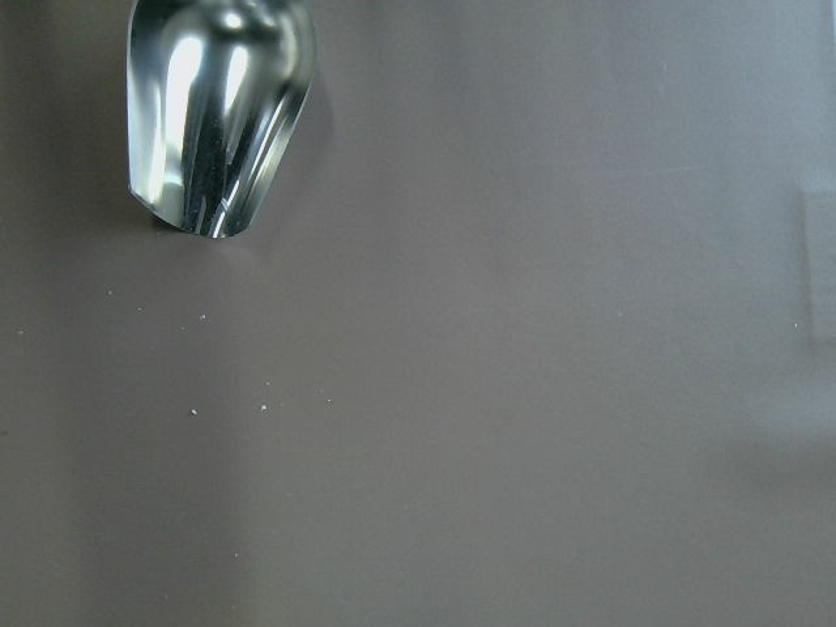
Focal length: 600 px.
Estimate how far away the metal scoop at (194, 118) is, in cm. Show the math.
Real size ~ 8.8 cm
Edge pixels: (128, 118), (297, 118)
Apparent size = 297 - 128 = 169 px
Depth = focal length * real size / apparent size = 600 * 8.8 / 169 = 31.2 cm
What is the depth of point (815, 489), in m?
0.382
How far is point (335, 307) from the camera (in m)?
0.356
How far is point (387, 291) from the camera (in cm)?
35.8
